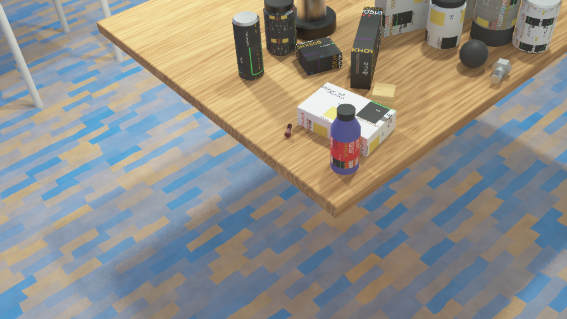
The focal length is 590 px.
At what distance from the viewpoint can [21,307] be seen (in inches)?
61.84

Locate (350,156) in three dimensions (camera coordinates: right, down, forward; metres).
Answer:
(0.111, -0.006, 0.972)

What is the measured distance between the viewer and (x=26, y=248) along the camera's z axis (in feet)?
5.63

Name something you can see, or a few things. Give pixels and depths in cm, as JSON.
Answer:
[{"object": "block", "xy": [384, 94], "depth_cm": 109.1}, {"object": "box", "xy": [318, 56], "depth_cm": 120.3}, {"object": "can", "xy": [248, 45], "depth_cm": 115.2}, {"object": "bolt", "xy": [500, 70], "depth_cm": 115.2}]

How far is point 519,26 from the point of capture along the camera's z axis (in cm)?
121.3

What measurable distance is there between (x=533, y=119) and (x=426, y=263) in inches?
29.26

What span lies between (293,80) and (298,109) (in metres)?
0.15

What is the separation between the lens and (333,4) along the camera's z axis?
1424mm

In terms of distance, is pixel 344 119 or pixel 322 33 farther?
pixel 322 33

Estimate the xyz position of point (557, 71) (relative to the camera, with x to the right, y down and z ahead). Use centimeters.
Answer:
(101.9, -32.6, 220.4)

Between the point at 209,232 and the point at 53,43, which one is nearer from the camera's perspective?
the point at 209,232

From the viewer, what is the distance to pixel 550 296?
1510 mm

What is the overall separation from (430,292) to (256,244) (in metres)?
0.49

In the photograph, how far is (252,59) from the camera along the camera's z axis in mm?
1174

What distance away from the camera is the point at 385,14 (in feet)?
4.16

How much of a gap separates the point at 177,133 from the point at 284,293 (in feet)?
2.51

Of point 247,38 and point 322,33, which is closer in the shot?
point 247,38

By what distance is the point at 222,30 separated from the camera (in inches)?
53.79
